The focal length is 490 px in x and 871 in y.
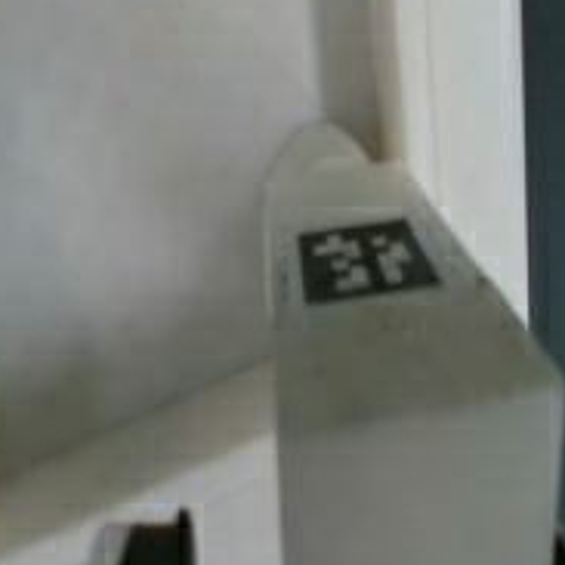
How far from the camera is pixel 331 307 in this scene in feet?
0.22

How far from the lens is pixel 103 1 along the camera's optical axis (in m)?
0.13

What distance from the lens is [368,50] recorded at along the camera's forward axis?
13.2 centimetres

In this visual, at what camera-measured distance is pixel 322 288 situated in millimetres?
72

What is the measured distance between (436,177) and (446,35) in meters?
0.02

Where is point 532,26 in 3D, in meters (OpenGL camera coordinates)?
(0.071, 0.041, -0.136)

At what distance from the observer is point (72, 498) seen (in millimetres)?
129

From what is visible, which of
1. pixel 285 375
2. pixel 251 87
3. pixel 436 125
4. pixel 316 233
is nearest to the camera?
pixel 285 375

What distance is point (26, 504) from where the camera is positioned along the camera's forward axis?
133 mm

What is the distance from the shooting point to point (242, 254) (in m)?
0.14

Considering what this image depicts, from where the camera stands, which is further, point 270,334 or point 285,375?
point 270,334

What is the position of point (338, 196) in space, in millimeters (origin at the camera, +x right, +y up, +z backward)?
(11, 10, -100)

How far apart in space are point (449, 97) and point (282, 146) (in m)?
0.04

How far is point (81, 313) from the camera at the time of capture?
14.0 centimetres

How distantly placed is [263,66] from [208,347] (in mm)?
48

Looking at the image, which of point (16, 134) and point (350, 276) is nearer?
point (350, 276)

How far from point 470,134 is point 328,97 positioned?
0.04 m

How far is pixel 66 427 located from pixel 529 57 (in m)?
0.15

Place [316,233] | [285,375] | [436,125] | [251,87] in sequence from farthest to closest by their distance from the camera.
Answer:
[251,87] → [436,125] → [316,233] → [285,375]

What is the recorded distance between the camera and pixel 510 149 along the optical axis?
0.11 meters

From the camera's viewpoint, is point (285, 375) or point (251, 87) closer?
point (285, 375)

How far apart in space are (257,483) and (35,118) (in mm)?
78

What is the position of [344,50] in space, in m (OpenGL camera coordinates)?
(0.017, 0.035, -0.131)
